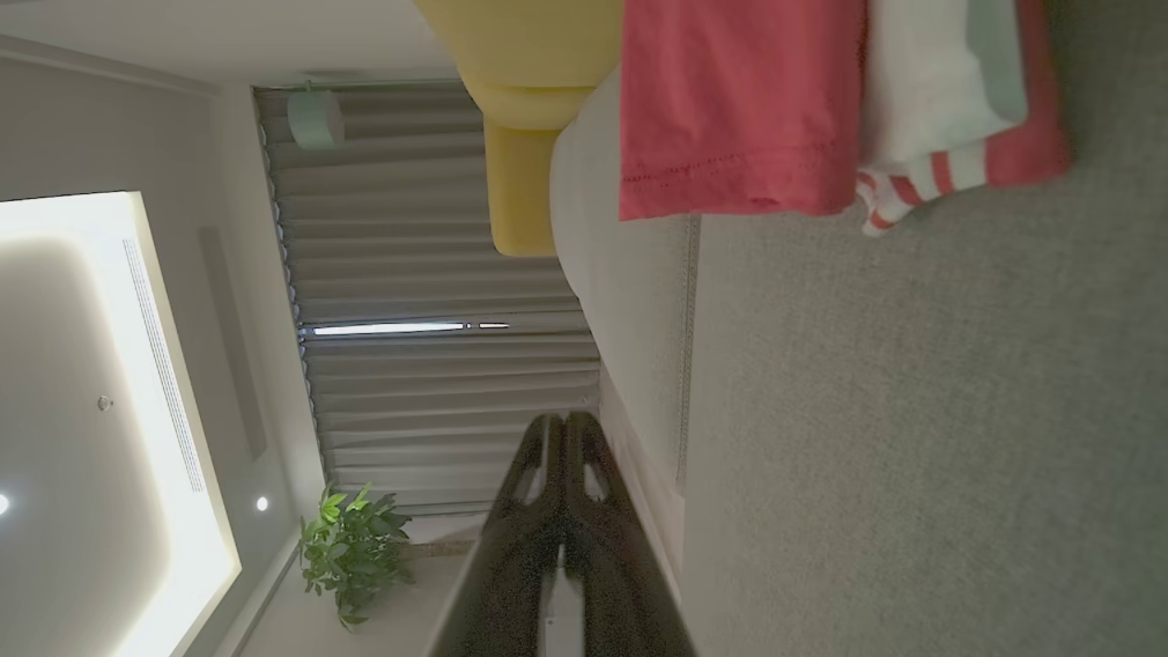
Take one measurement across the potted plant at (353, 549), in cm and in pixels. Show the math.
Actual size ≈ 70.4 cm
Edges: (350, 501), (360, 623)
Size in pixels = √((360 - 350)² + (623 - 501)²) = 122 px
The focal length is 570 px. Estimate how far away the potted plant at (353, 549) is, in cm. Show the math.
Depth = focal length · actual size / size in pixels = 570 · 70.4 / 122 = 328.9 cm
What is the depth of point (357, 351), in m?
3.790
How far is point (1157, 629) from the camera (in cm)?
10.2
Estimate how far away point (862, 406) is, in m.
0.188
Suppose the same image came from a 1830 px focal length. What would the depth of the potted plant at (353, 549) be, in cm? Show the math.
Depth = focal length · actual size / size in pixels = 1830 · 70.4 / 122 = 1056.0 cm
